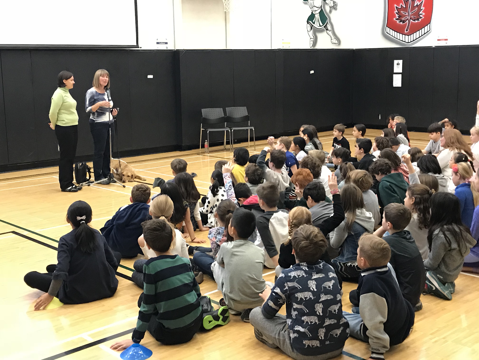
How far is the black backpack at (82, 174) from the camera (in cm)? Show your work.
Endpoints: (79, 162), (79, 184)
Physical size ~ 35.3 cm
Size in pixels = 184 - 162 = 22 px
Focal length ~ 520 px
Distance from the camera = focal length * physical size / size in pixels = 520 * 35.3 / 22 = 834.4 cm
